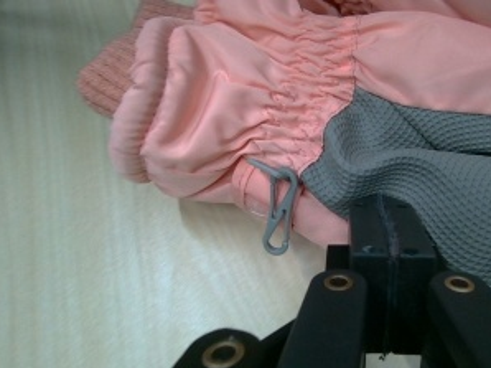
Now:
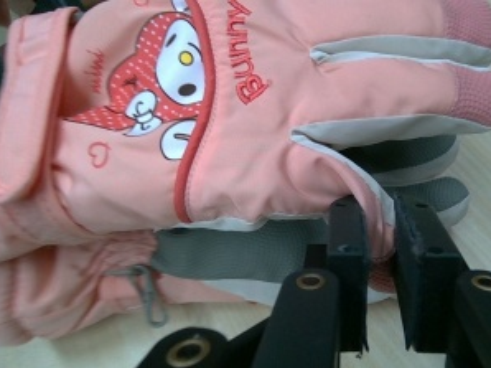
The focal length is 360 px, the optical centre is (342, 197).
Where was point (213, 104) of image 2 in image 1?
out of view
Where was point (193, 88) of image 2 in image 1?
out of view
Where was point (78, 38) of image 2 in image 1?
out of view
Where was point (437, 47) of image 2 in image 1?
out of view
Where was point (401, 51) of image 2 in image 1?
out of view
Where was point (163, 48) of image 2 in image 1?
out of view
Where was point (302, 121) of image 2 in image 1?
out of view
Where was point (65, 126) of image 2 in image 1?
out of view
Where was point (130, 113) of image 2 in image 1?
out of view
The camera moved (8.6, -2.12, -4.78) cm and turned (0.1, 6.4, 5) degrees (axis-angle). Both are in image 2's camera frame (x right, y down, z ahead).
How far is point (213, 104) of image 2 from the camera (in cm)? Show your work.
In image 1: out of view, so can't triangulate
Estimated depth ~ 10.0 cm
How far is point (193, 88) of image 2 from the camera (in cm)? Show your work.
In image 1: out of view, so can't triangulate
Estimated depth ~ 10.4 cm
